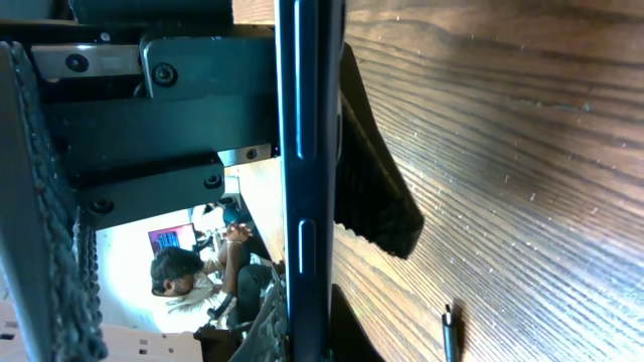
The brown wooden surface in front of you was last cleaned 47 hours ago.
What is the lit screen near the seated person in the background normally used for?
Displaying computer information
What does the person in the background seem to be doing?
Sitting down
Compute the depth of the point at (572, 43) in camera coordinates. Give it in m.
~0.104 m
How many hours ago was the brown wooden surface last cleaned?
It was last cleaned 47 hours ago.
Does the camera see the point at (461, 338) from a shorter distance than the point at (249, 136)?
no
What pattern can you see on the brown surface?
It has dark, streaky wood grain lines running across it.
